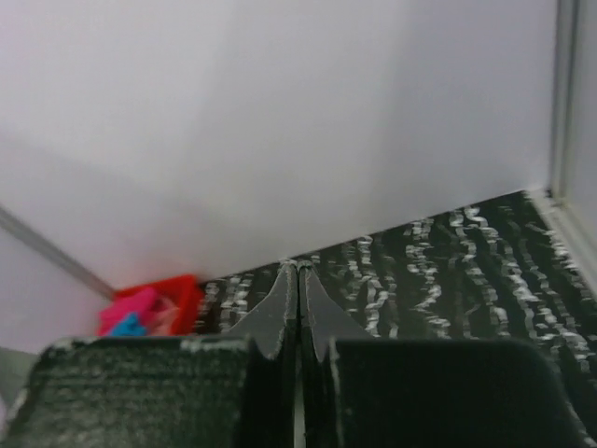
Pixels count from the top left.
From the lens, the spot at pixel (570, 149) is about 69.7 cm away.
The Euclidean distance from the spot at pixel (159, 311) to the spot at pixel (146, 272) measures 11.9 cm.
From the lens, the spot at pixel (82, 14) is about 55.6 cm away.
The spot at pixel (146, 272) appears at a camera distance of 102.7 cm.
The distance between the lens and the spot at pixel (19, 303) is 84.9 cm.
In the comparison between the spot at pixel (366, 312) and the spot at pixel (244, 33), the closer to the camera is the spot at pixel (366, 312).
The spot at pixel (82, 14) lies at a distance from the spot at pixel (19, 303) of about 67.1 cm.
